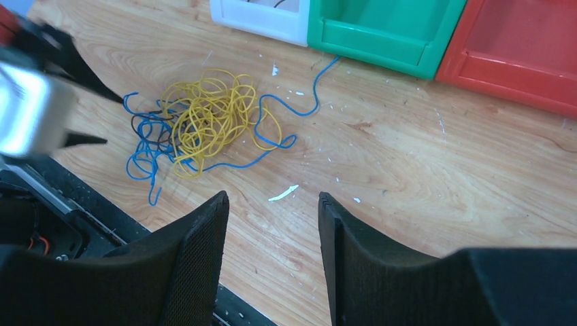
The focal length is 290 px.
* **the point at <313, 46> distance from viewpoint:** 283 millimeters
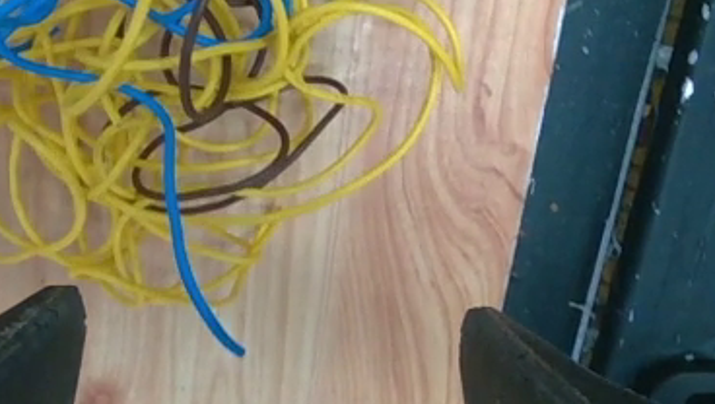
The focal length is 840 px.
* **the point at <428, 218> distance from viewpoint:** 232 millimeters
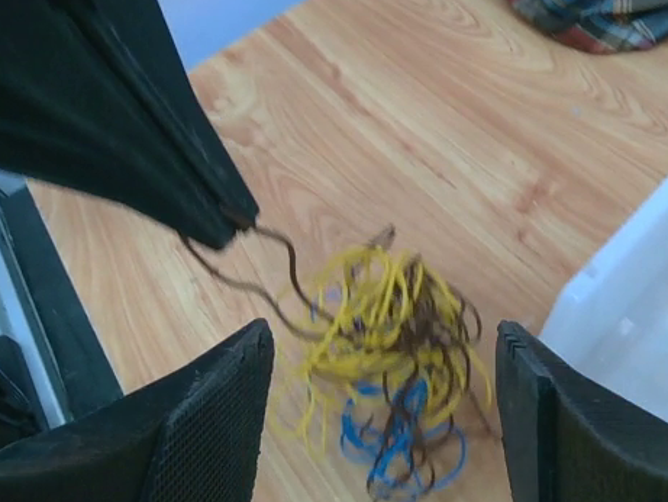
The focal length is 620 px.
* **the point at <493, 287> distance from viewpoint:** 371 millimeters
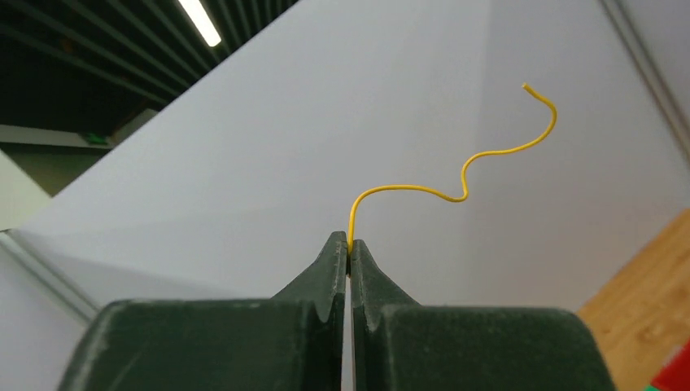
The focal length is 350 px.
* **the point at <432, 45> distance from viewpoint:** 687 millimeters
